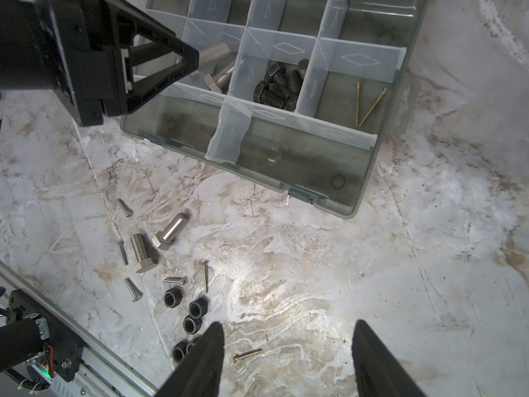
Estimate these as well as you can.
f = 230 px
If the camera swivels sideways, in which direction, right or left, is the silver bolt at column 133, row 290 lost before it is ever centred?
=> right
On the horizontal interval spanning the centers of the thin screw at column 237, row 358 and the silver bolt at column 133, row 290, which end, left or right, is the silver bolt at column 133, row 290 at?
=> left
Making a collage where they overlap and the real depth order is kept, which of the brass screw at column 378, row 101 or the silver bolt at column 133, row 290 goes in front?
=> the brass screw
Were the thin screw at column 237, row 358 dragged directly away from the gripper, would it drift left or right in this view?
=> left
